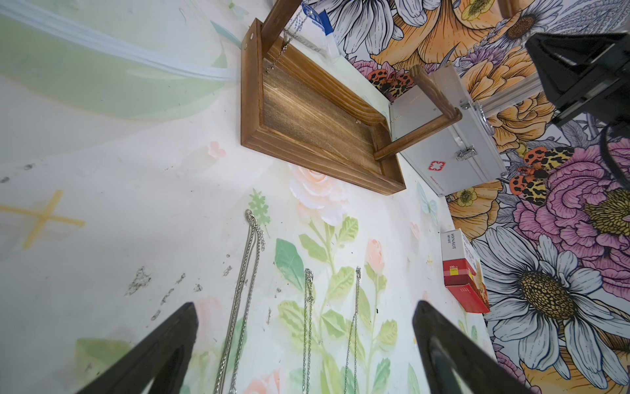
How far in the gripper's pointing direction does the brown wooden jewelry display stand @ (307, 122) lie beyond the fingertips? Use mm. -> Roughly 269 millimeters.
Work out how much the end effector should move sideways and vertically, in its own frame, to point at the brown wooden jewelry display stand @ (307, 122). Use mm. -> 1 millimeter left, 26 millimeters up.
